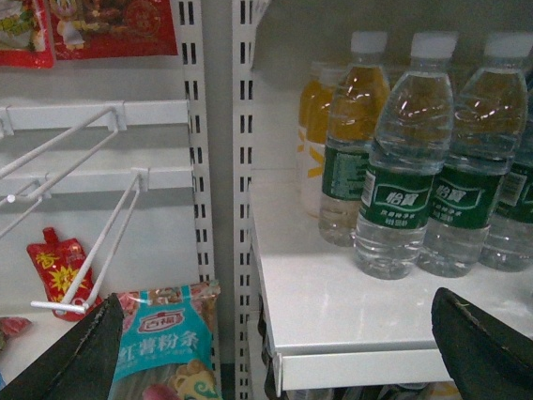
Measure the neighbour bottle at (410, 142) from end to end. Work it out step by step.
Physical size ≈ 22.4 cm
Endpoints: (374, 275), (441, 32)
Apparent size = √((441 - 374)² + (275 - 32)²) = 252 px
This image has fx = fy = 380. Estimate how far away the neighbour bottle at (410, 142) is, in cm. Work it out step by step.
Depth = focal length × physical size / apparent size = 380 × 22.4 / 252 = 33.8 cm
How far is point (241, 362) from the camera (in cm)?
76.0
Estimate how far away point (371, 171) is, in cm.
34.9
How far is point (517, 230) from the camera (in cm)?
37.3
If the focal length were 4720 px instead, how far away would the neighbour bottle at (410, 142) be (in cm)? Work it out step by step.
Depth = focal length × physical size / apparent size = 4720 × 22.4 / 252 = 419.6 cm
